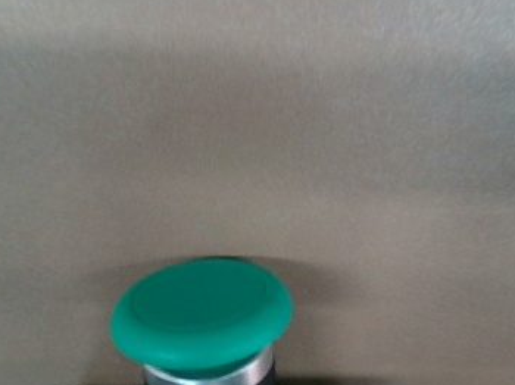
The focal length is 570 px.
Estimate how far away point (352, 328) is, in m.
0.14
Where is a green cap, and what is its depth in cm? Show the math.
Position in the image: (202, 315)
Opposite edges: (112, 316), (290, 316)
Size in the image = 290 - 112 = 178 px
Real size ~ 3.6 cm
Distance from the camera = focal length * real size / size in the image = 570 * 3.6 / 178 = 11.5 cm
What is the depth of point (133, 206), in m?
0.13
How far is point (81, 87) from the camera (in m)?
0.13
